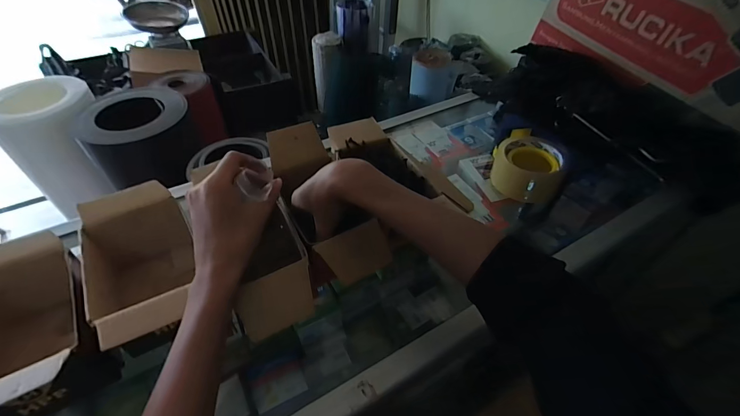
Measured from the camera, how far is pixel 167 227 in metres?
0.39

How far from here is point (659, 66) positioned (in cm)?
58.3

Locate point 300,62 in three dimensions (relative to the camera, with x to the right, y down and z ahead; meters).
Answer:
(-0.523, -1.097, 2.597)

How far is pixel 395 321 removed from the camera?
0.51 m

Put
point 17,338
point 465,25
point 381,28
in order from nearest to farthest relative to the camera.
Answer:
point 17,338, point 465,25, point 381,28

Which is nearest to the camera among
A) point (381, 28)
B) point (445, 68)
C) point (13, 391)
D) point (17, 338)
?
point (13, 391)

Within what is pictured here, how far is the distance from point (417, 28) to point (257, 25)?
112.1 cm

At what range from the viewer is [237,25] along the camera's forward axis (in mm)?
2171

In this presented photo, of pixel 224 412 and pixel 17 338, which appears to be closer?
pixel 17 338

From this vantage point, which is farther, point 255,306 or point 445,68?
point 445,68

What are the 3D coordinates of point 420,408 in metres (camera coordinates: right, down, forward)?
(0.099, 0.392, 0.673)

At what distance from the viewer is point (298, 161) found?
429mm

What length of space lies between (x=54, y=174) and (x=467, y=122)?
1057 mm

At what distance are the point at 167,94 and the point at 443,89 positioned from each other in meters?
0.76

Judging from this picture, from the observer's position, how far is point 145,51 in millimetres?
1558

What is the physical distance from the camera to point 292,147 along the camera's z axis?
427mm

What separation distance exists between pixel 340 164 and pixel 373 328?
28.7 cm

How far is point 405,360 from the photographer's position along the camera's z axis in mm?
525

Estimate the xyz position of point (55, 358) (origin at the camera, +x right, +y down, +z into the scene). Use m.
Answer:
(-0.236, 0.113, 0.259)

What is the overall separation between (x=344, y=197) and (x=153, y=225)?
231 millimetres

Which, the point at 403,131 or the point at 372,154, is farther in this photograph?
the point at 403,131

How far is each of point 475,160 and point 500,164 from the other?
0.08 m

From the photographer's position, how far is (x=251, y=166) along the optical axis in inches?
13.14
